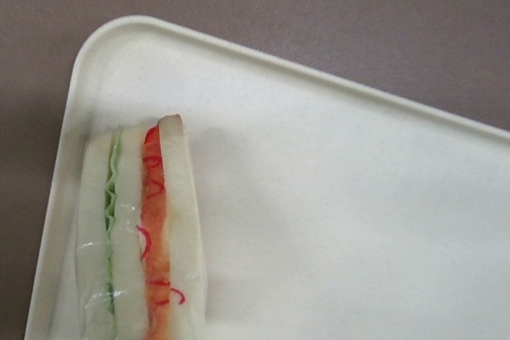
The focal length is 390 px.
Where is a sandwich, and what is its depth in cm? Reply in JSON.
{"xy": [140, 264], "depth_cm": 14.0}
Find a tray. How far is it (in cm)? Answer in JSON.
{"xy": [327, 203], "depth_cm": 21.9}
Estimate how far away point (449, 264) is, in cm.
22.9
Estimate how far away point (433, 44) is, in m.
0.20
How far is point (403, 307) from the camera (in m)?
0.24
